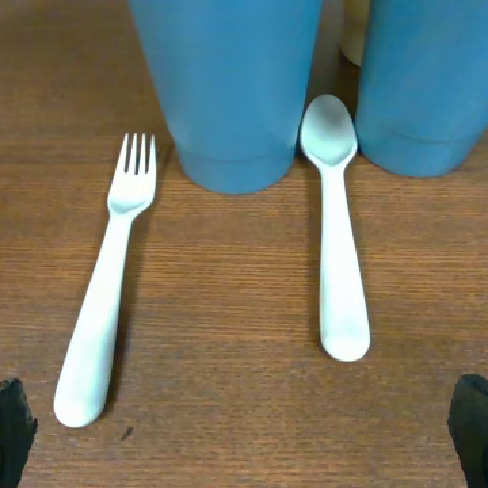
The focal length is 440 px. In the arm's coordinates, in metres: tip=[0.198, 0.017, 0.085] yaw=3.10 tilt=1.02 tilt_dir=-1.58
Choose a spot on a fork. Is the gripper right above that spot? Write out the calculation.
Fork: at (86, 373)
Spot straight below the gripper: (251, 457)
Offset right in the picture ≈ -0.071 m
Offset up in the picture ≈ 0.031 m
Picture right, in the arm's axes = (cos(yaw), sin(yaw)) = (cos(3.10), sin(3.10)) = (-0.999, 0.042)
Picture up, in the arm's axes = (-sin(yaw), cos(yaw)) = (-0.042, -0.999)
Move = offset right * picture right + offset up * picture up = -0.071 * (-0.999, 0.042) + 0.031 * (-0.042, -0.999) = (0.070, -0.034) m
Target = tip + move = (0.198, 0.017) + (0.070, -0.034) = (0.268, -0.017) m
Distance to move = sqrt(0.070^2 + (-0.034)^2) = 0.078 m
Lined up (within 0.02 m)? 0.078 >= 0.02, so no
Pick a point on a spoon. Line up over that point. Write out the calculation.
Spoon: at (330, 144)
Spot straight below the gripper: (251, 457)
Offset right in the picture ≈ 0.044 m
Offset up in the picture ≈ 0.164 m
Picture right, in the arm's axes = (cos(yaw), sin(yaw)) = (cos(3.10), sin(3.10)) = (-0.999, 0.042)
Picture up, in the arm's axes = (-sin(yaw), cos(yaw)) = (-0.042, -0.999)
Move = offset right * picture right + offset up * picture up = 0.044 * (-0.999, 0.042) + 0.164 * (-0.042, -0.999) = (-0.051, -0.162) m
Target = tip + move = (0.198, 0.017) + (-0.051, -0.162) = (0.147, -0.145) m
Distance to move = sqrt((-0.051)^2 + (-0.162)^2) = 0.170 m
Already lined up (within 0.02 m)? 0.170 >= 0.02, so no
